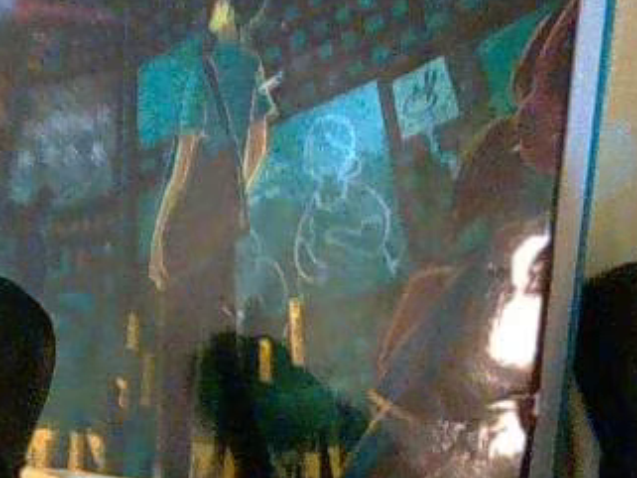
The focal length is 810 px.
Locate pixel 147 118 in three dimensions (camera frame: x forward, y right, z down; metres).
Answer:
(0.128, -0.028, -0.019)

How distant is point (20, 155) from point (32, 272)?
0.074 ft

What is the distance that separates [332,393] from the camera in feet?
0.328

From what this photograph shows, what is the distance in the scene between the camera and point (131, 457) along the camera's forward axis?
0.121 meters

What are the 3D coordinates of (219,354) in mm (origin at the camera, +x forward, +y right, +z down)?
(114, -14, 17)

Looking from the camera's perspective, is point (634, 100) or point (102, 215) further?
point (102, 215)

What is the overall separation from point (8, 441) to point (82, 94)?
0.249 feet

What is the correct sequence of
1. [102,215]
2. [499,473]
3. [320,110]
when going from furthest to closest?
[102,215]
[320,110]
[499,473]

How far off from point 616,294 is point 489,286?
17 millimetres

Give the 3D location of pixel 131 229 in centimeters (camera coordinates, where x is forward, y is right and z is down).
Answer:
(12.7, -3.0, -0.1)

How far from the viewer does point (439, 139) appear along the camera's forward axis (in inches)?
3.82

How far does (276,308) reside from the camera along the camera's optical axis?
109 millimetres

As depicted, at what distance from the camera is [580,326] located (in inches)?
3.85

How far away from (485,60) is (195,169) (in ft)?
0.155

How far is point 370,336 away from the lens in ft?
0.321

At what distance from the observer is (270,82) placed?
113mm

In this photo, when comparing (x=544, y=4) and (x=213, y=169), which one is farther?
(x=213, y=169)

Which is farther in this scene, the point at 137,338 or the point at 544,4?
the point at 137,338

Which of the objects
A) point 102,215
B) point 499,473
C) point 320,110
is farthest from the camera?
point 102,215

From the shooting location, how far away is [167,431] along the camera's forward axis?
118 mm

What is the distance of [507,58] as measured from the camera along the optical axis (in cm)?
9.4

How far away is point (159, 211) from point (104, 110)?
0.023m

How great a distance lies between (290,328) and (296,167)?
0.85 inches
